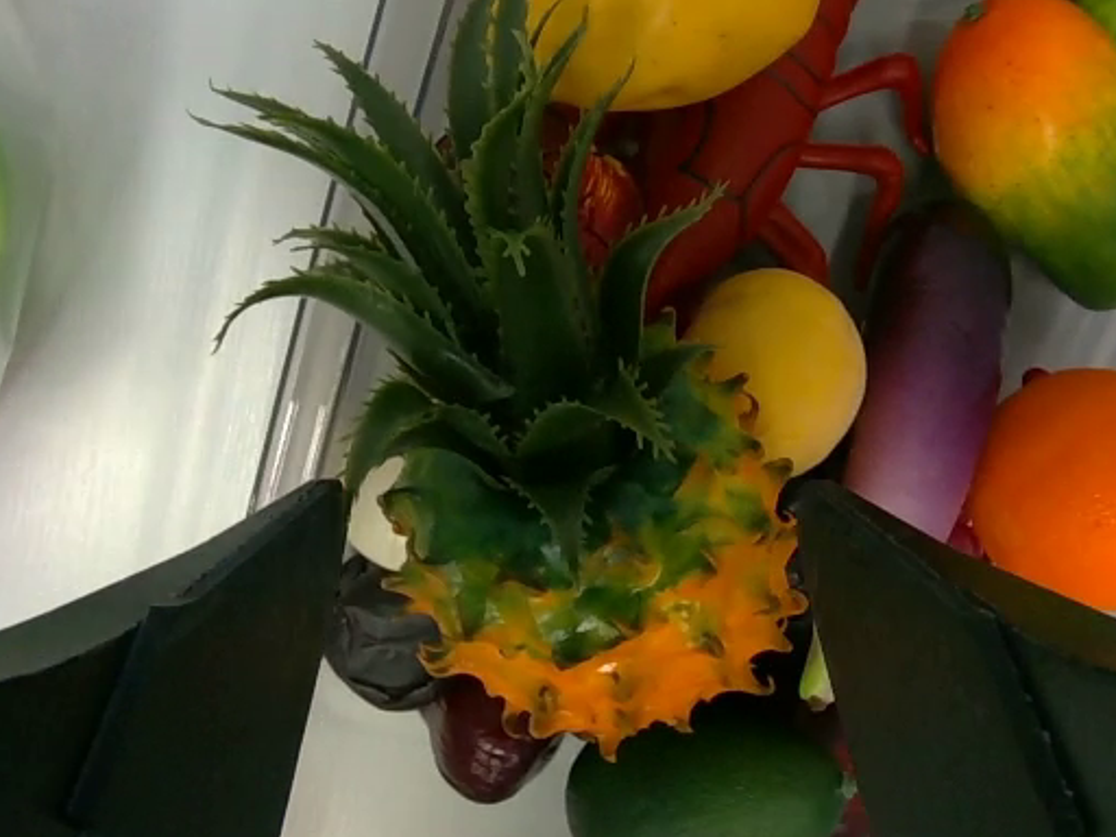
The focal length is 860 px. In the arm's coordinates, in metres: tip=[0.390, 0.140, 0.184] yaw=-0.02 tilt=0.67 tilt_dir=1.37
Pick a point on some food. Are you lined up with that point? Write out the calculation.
Food: pixel (1060, 140)
Going straight down, the gripper lands at: (553, 462)
Gap right in the image: about 0.170 m
Gap up in the image: about 0.068 m
Image right, in the arm's axes = (cos(yaw), sin(yaw)) = (cos(-0.02), sin(-0.02)) = (1.000, -0.020)
Image up, in the arm's axes = (-sin(yaw), cos(yaw)) = (0.020, 1.000)
Move = gap right * image right + gap up * image up = 0.170 * (1.000, -0.020) + 0.068 * (0.020, 1.000) = (0.171, 0.065) m
New position = tip + move = (0.390, 0.140) + (0.171, 0.065) = (0.561, 0.205) m
Length of the move = sqrt(0.171^2 + 0.065^2) = 0.183 m
Lined up (within 0.02 m)? 0.183 >= 0.02, so no
